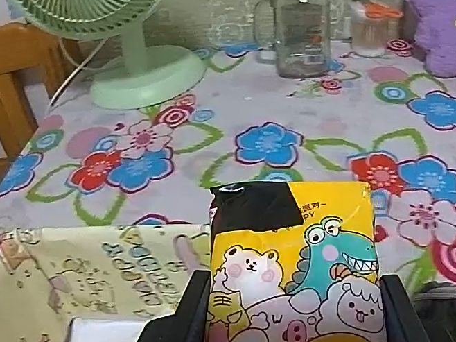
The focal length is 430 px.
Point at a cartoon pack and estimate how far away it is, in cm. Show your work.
Position in the image: (299, 312)
Edges: (207, 310), (383, 307)
Size in the image = √((383 - 207)² + (310 - 307)²) = 176 px
Physical size ≈ 4.4 cm
Distance = focal length × physical size / size in the image = 430 × 4.4 / 176 = 10.8 cm
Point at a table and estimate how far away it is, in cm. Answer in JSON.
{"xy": [288, 132], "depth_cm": 47.2}
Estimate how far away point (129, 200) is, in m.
0.395
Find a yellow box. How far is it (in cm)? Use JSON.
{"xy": [66, 284], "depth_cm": 24.9}
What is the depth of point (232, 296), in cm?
10.4
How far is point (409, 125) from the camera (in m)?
0.475
